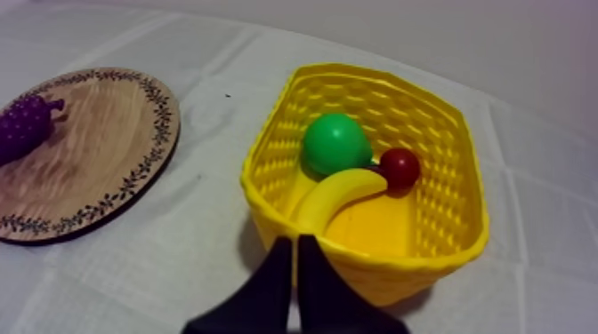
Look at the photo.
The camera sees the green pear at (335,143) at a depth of 34.3 centimetres.
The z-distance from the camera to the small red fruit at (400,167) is 35.7 centimetres.
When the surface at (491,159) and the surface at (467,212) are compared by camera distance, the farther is the surface at (491,159).
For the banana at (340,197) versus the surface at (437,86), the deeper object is the surface at (437,86).
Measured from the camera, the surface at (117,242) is 27.7 centimetres away.
